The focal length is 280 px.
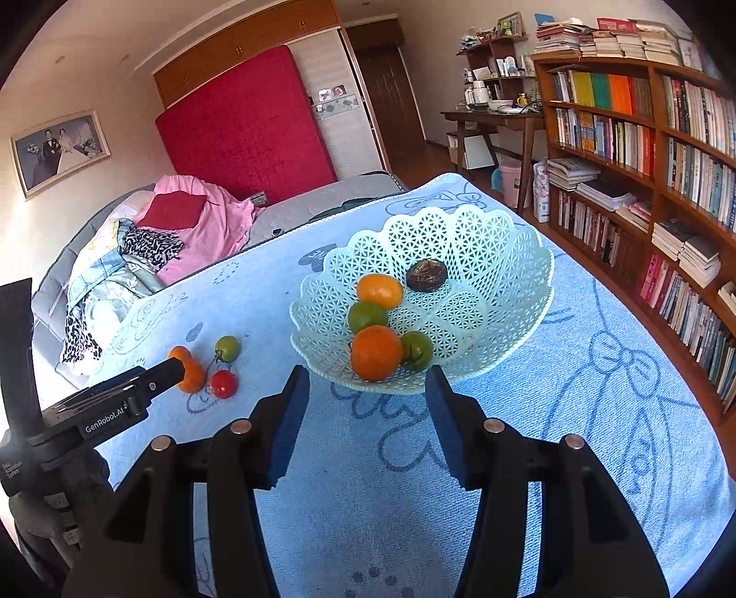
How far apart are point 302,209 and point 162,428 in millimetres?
1731

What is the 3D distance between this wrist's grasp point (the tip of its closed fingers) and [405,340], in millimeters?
76

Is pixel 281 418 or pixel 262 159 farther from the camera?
pixel 262 159

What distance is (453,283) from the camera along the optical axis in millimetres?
270

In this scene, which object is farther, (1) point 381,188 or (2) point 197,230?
(1) point 381,188

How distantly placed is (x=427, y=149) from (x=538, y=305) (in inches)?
188.62

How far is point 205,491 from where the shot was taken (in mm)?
171

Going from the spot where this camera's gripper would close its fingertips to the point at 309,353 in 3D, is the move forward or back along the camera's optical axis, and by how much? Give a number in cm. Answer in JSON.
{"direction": "forward", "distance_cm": 6.8}

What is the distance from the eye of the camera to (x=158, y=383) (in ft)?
0.480

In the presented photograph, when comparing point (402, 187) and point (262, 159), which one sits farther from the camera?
point (262, 159)

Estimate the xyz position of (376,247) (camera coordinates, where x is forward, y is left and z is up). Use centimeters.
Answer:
(30.4, -1.2, 5.9)

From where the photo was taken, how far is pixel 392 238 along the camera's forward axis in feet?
0.997

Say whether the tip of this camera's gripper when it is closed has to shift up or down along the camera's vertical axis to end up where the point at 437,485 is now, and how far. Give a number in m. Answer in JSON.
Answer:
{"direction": "down", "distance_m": 0.074}

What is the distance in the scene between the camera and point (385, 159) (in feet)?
10.215

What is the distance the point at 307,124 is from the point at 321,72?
2.499 feet

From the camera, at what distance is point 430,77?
300.1 centimetres

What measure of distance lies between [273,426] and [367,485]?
0.114 m

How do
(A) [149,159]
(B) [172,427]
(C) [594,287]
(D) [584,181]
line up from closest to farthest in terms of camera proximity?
(C) [594,287], (B) [172,427], (D) [584,181], (A) [149,159]

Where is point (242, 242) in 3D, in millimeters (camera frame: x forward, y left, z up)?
(1622, 763, 373)

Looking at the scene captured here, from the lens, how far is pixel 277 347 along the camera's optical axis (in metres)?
0.285

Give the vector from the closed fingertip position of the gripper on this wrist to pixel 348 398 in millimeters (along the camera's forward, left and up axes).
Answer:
(84, 13, -39)

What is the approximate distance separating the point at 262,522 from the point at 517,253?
29.4cm

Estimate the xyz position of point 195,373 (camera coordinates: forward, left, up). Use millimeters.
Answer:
(259, 182, -77)

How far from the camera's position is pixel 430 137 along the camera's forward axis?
13.939 ft

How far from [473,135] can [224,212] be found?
227.3 cm

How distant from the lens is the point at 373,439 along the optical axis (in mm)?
181

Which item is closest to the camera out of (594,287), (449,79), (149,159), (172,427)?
(594,287)
